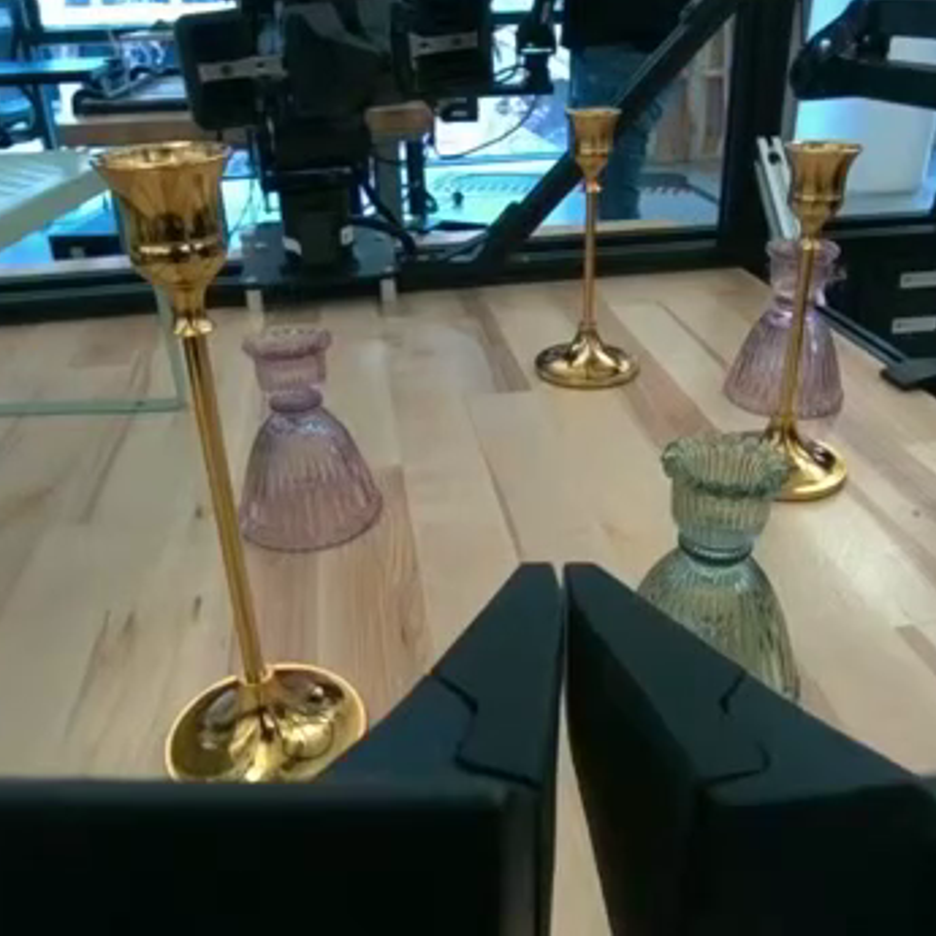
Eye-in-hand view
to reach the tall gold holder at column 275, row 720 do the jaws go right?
no
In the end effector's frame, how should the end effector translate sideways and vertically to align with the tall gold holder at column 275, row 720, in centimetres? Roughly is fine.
8 to the left; 12 down
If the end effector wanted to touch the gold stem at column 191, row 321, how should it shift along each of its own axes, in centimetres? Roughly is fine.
9 to the left; 1 up; 13 forward
